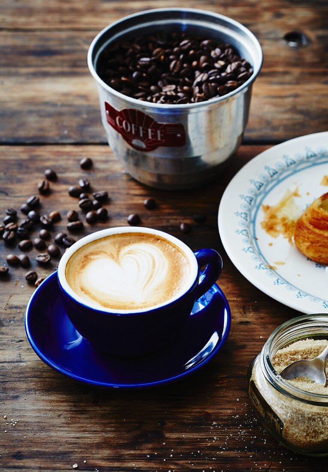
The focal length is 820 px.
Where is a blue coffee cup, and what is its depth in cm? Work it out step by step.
Location: (142, 320)
Edges: (74, 325), (220, 272)
Size in pixels = √((220 − 74)² + (325 − 272)²) = 155 px
Actual size ≈ 10.8 cm
Depth = focal length × actual size ÷ size in pixels = 820 × 10.8 ÷ 155 = 57.1 cm
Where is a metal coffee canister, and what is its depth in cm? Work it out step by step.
Location: (179, 125)
Edges: (165, 189), (188, 9)
Size in pixels = √((188 − 165)² + (189 − 9)²) = 181 px
Actual size ≈ 16.1 cm
Depth = focal length × actual size ÷ size in pixels = 820 × 16.1 ÷ 181 = 72.9 cm
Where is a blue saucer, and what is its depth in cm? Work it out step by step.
Location: (118, 370)
Edges: (29, 340), (221, 346)
Size in pixels = √((221 − 29)² + (346 − 340)²) = 192 px
Actual size ≈ 14.2 cm
Depth = focal length × actual size ÷ size in pixels = 820 × 14.2 ÷ 192 = 60.6 cm
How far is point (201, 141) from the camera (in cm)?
71.5
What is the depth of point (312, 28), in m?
1.028
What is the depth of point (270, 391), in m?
0.551
